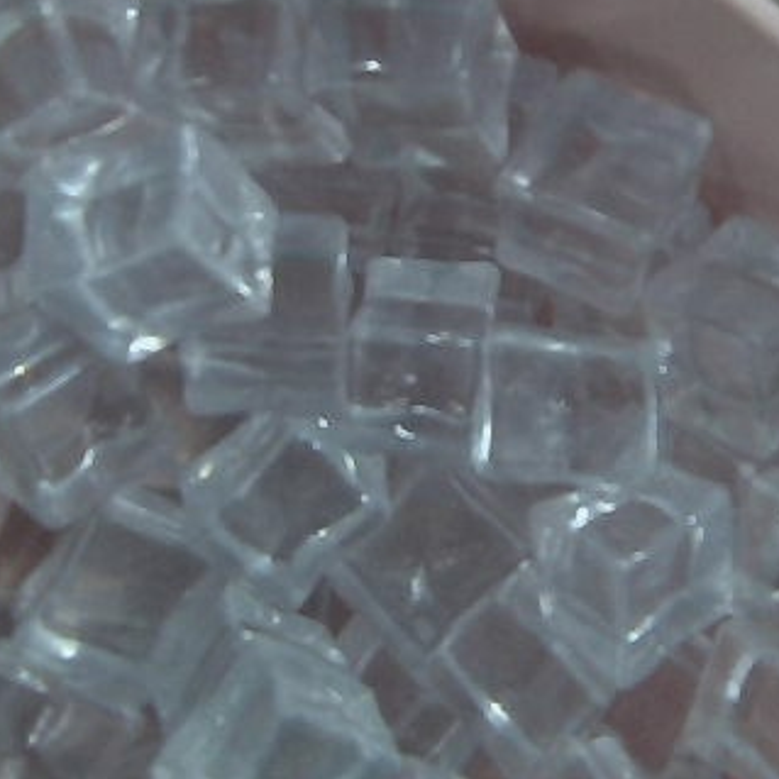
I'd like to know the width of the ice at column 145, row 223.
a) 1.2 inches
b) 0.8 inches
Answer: a) 1.2 inches
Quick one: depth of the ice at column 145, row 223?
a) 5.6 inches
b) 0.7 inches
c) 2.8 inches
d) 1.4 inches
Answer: a) 5.6 inches
